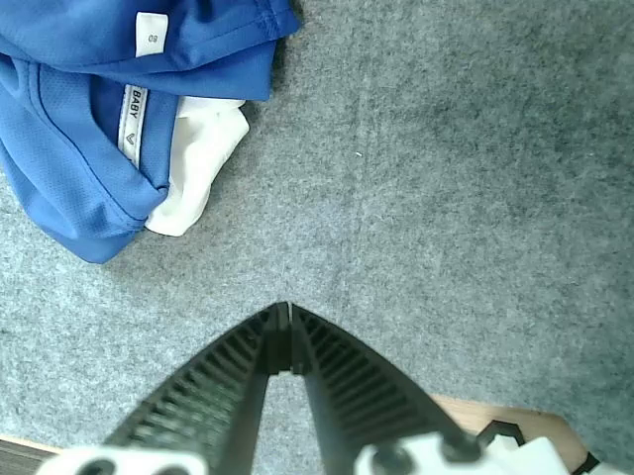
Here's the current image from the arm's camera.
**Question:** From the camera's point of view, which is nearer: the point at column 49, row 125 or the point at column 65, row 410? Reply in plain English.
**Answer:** I'd say the point at column 49, row 125.

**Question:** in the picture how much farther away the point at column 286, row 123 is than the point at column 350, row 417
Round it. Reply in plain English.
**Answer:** It's 15 centimetres deeper.

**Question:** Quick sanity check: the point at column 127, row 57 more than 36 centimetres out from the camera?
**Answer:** No

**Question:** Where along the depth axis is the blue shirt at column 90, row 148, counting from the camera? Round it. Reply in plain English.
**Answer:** Maybe 21 centimetres.

